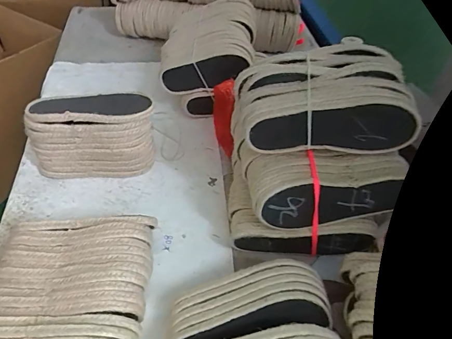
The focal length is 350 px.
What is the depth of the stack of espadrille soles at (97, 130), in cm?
52.1
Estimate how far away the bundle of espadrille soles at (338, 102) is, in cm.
39.9
